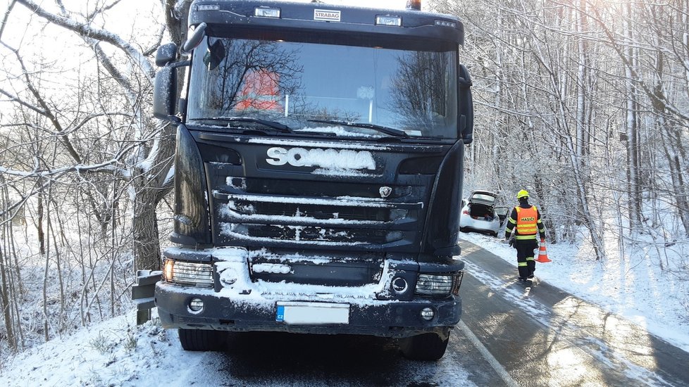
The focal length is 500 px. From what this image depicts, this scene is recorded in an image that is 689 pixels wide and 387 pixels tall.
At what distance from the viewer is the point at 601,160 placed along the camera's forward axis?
12453 millimetres

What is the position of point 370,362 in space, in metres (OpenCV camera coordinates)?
(0.24, 1.54, 4.55)

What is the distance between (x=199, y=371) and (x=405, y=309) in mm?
1813

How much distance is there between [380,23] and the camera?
3.90 meters

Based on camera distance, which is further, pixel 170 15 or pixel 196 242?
pixel 170 15

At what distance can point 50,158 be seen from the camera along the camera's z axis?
10.8 meters

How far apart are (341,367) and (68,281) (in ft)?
42.6

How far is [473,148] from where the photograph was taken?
30312mm

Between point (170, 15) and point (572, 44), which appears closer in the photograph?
point (170, 15)

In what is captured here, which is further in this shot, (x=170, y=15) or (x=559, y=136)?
(x=559, y=136)

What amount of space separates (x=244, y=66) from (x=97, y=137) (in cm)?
659

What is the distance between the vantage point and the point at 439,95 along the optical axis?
159 inches

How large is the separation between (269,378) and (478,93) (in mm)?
14431

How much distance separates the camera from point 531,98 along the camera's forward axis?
14414 millimetres

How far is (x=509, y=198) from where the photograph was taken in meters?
18.9

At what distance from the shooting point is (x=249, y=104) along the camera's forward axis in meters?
3.82

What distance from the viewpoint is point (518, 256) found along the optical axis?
31.9 ft

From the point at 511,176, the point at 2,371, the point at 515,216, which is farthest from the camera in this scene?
the point at 511,176

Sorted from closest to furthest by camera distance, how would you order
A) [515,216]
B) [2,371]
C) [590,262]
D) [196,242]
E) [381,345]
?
[196,242], [381,345], [2,371], [515,216], [590,262]

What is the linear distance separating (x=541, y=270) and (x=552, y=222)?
4.67 metres

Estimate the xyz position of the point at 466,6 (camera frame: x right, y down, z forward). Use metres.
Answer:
(4.04, -6.22, 16.53)

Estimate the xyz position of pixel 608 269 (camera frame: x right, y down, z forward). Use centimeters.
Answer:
(627, 182, 1180)

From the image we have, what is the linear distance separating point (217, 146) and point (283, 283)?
1111mm
